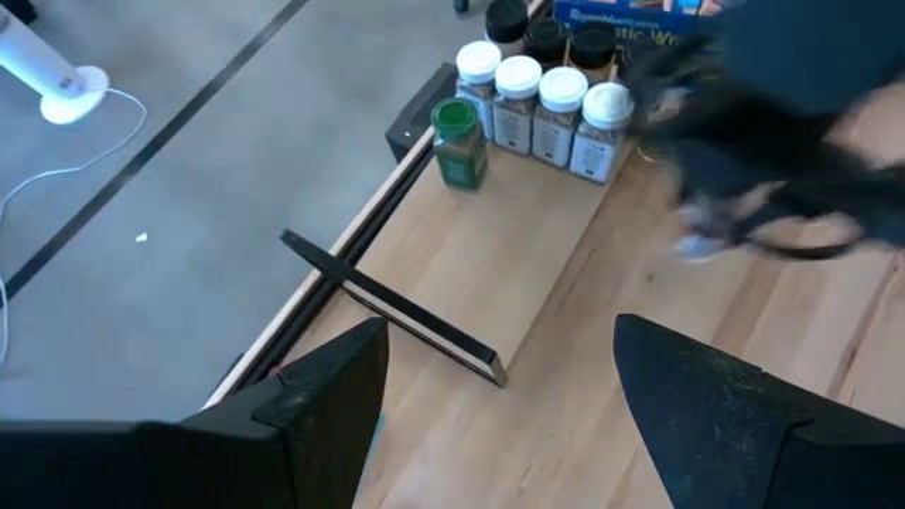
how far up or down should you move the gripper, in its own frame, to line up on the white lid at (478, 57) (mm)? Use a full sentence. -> The gripper's vertical error to the white lid at (478, 57), expressed in its own frame, is 88 millimeters up.
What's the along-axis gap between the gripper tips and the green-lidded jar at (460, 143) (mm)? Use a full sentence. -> Along the gripper's pointing direction, the green-lidded jar at (460, 143) lies ahead of the fingertips by 351 millimeters.
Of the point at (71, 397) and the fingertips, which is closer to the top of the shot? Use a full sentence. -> The fingertips are nearer the top of the shot than the point at (71, 397).
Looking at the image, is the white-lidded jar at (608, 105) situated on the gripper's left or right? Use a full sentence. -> To bring the tool in line with the white-lidded jar at (608, 105), nudge it right.
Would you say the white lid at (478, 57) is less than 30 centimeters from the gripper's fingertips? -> No
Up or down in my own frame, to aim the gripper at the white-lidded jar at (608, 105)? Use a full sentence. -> For pointing at the white-lidded jar at (608, 105), the required vertical shift in the gripper's frame is up.
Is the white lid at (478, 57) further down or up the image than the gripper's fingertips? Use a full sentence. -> The white lid at (478, 57) is further up in the image.
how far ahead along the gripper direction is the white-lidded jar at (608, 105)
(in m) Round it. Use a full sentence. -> The forward distance from the fingertips along the gripper's pointing direction to the white-lidded jar at (608, 105) is 0.34 meters.
